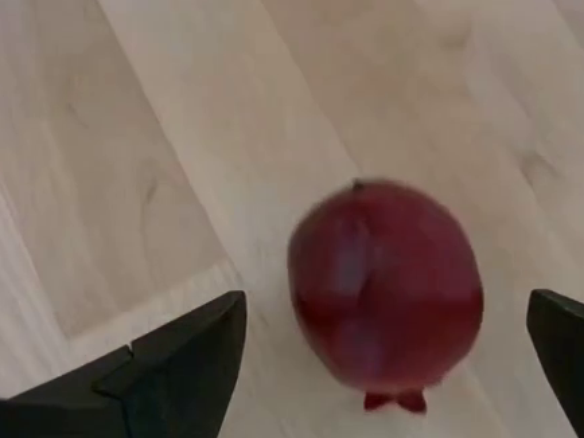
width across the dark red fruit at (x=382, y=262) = 4 cm.
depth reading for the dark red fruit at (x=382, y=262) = 8 cm.
